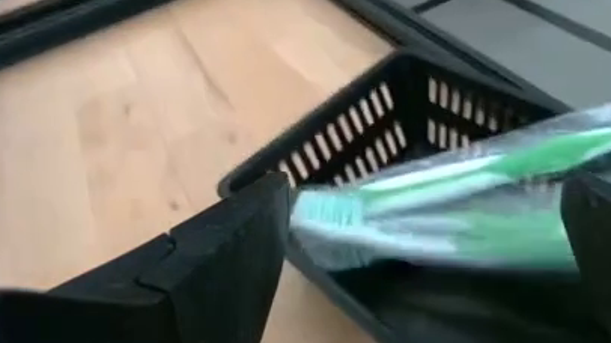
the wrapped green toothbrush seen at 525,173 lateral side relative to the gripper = right
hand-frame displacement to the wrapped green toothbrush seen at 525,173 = right by 41 mm, down by 25 mm and forward by 56 mm
